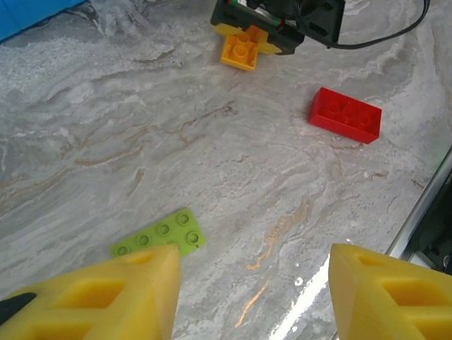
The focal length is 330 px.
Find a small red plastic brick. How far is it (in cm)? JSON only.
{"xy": [336, 112], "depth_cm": 30.5}
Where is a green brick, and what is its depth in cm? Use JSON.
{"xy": [179, 229], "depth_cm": 24.9}
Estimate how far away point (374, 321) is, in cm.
6.1
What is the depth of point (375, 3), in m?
0.399
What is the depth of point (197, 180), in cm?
27.6
